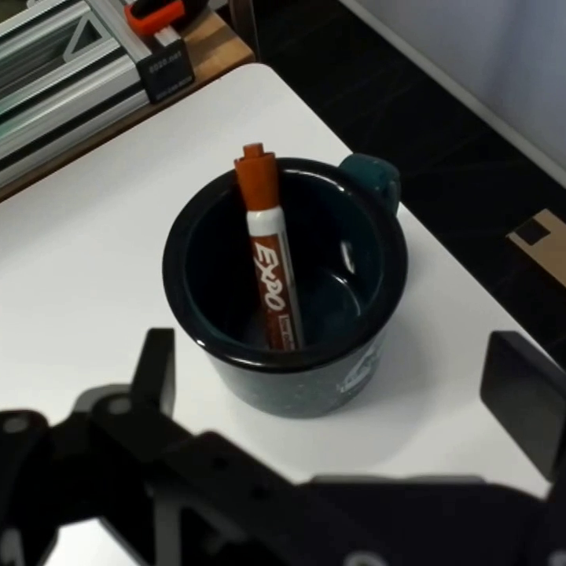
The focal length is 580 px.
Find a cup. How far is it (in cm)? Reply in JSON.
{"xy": [301, 382], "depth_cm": 23.9}
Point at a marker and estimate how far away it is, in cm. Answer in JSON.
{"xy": [256, 170], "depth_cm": 25.0}
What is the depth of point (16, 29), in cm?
43.2
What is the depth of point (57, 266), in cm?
37.7
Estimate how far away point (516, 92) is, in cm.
111.5
